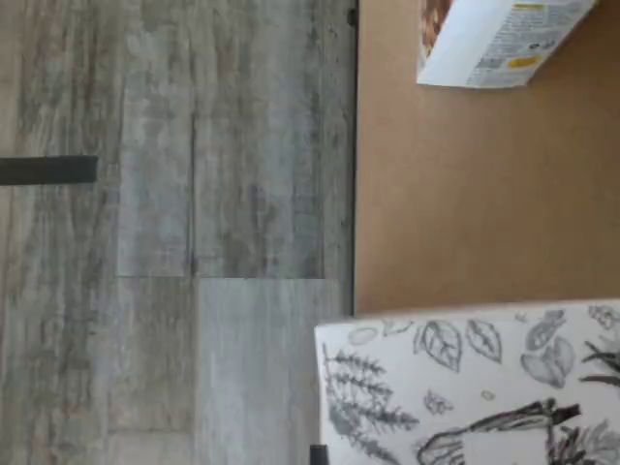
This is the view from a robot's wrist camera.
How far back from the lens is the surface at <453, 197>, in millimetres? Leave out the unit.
310

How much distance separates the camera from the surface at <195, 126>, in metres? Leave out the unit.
0.393

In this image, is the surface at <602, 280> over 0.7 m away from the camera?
No

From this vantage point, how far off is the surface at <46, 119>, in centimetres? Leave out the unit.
39.5

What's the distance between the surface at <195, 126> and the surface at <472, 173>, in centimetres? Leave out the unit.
18.9

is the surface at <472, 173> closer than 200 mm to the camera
No

